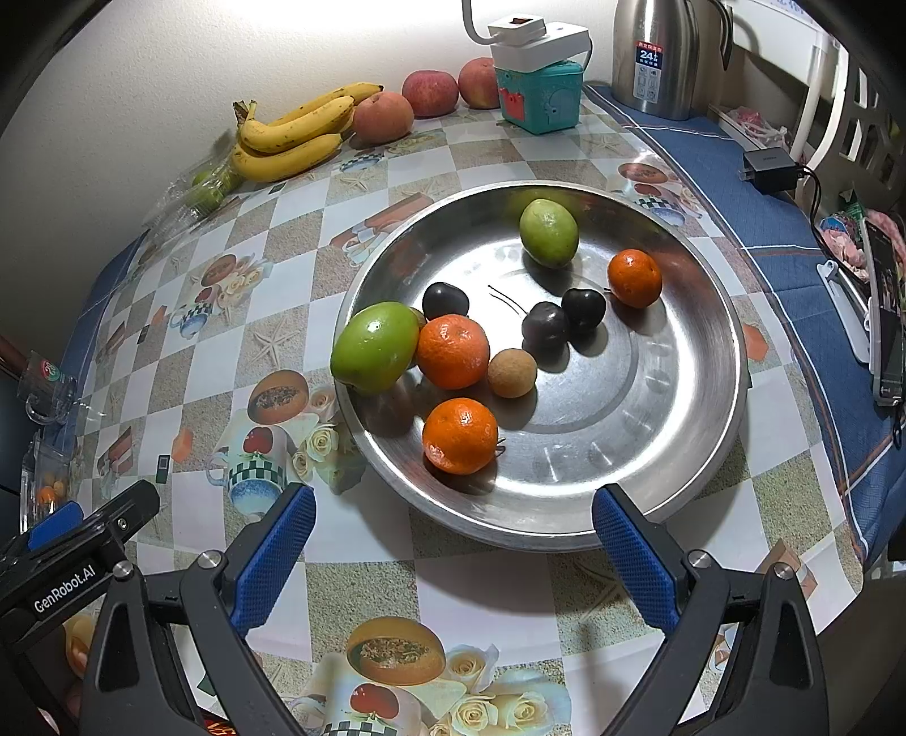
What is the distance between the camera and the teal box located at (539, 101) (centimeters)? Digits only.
25.9

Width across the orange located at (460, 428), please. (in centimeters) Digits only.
3.5

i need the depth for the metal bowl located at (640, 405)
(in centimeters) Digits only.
17.5

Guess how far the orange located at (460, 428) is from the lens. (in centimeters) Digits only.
15.7

